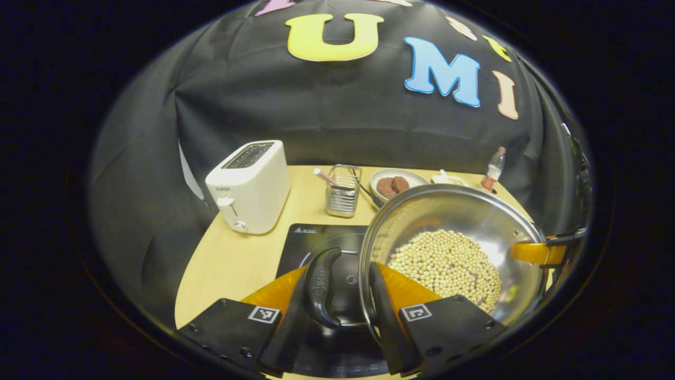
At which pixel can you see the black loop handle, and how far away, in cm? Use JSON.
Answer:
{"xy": [320, 287], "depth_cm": 9.9}

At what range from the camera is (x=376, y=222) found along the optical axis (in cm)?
16.2

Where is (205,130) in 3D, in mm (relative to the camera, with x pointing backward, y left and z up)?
(-507, 568, 306)

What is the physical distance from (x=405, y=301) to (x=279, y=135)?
0.660 meters

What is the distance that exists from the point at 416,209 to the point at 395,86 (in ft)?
1.679

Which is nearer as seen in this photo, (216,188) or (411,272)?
(411,272)

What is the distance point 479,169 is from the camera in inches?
24.87

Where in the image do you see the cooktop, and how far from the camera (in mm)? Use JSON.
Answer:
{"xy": [316, 243], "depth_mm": 308}

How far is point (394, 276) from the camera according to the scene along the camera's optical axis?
0.108m

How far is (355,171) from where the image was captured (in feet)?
2.127

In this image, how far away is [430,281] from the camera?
0.494 ft

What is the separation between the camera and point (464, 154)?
23.31 inches

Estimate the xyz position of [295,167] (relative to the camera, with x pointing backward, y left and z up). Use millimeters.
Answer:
(-680, 178, 123)

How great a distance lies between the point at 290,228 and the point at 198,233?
0.611 metres

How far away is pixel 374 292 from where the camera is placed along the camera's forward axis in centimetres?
9.3

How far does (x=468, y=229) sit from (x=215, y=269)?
1.761 feet

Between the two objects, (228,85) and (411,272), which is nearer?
(411,272)

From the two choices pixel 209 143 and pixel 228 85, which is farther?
pixel 209 143

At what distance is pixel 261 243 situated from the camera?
37.6cm
